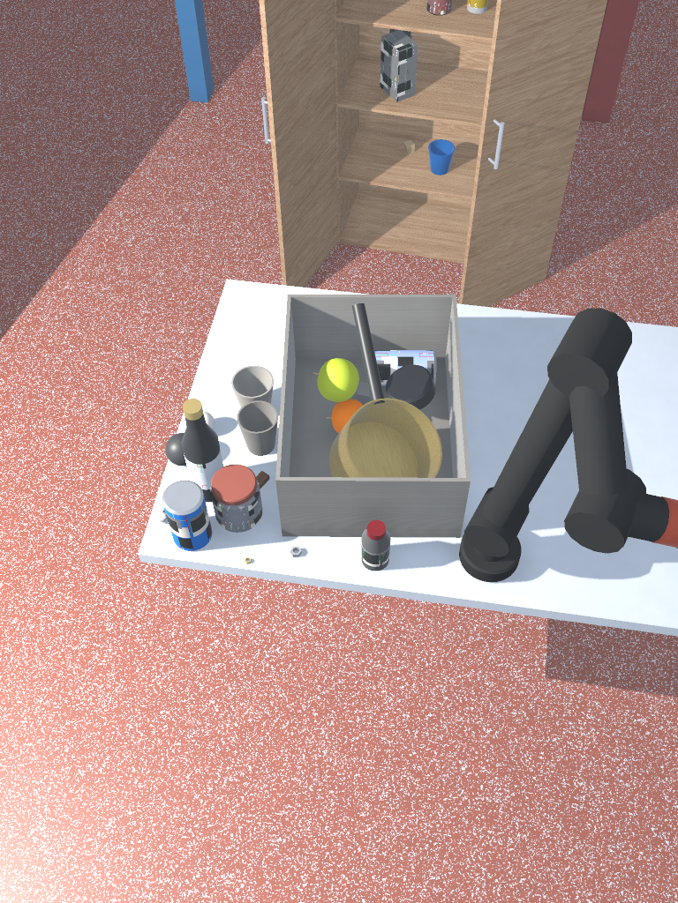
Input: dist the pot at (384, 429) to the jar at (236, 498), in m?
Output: 0.30 m
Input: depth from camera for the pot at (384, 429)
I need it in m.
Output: Maybe 1.69 m.
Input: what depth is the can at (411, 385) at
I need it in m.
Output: It's roughly 1.70 m from the lens.
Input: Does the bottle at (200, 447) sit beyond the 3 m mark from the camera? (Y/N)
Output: N.
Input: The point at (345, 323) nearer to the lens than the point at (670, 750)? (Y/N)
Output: Y.
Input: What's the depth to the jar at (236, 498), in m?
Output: It's about 1.55 m away.
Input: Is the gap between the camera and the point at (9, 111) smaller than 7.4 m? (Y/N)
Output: Y.
